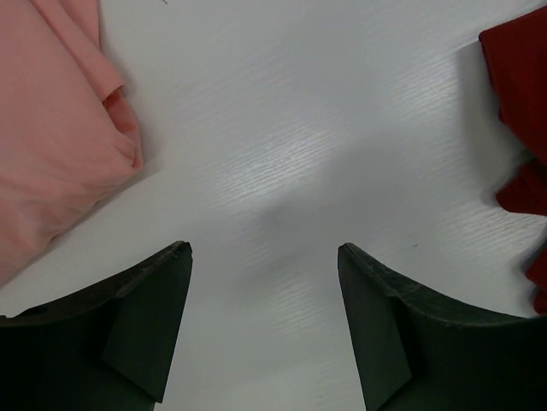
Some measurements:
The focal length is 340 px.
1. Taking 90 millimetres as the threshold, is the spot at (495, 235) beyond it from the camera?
Yes.
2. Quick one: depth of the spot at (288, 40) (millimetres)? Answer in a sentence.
Seen from the camera, the spot at (288, 40) lies at a depth of 207 millimetres.
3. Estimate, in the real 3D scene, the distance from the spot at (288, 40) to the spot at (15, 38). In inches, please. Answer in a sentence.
Measured in 3D, the distance from the spot at (288, 40) to the spot at (15, 38) is 6.5 inches.
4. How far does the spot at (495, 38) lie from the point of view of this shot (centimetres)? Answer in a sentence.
Seen from the camera, the spot at (495, 38) lies at a depth of 17.7 centimetres.
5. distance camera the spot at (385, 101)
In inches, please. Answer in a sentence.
Measured from the camera, the spot at (385, 101) is 7.9 inches away.
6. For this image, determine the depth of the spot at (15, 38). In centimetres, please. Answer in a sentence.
Along the camera's viewing axis, the spot at (15, 38) is 20.0 centimetres out.
